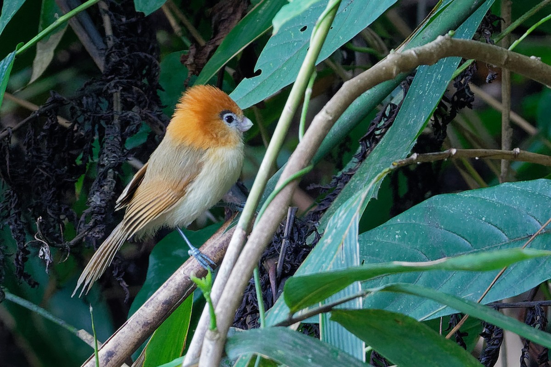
How far is the spot at pixel (311, 141) from me, looking through this camera? (in cm) Reply in plain English. Seen from the camera, the spot at pixel (311, 141) lies at a depth of 23.8 cm.
What's the straight distance from the bird at (178, 174) over to the spot at pixel (57, 165)? (in cm) Reply in plain English. The actual distance between the bird at (178, 174) and the spot at pixel (57, 165) is close to 6.7 cm.
How far away does the bird sit from the point where this was shot? (in cm) Reply in plain English. Relative to the camera, the bird sits at a depth of 45.1 cm.
what depth is the spot at pixel (57, 165) at
(in cm) Reply in plain English. The range from the camera to the spot at pixel (57, 165) is 42.7 cm.
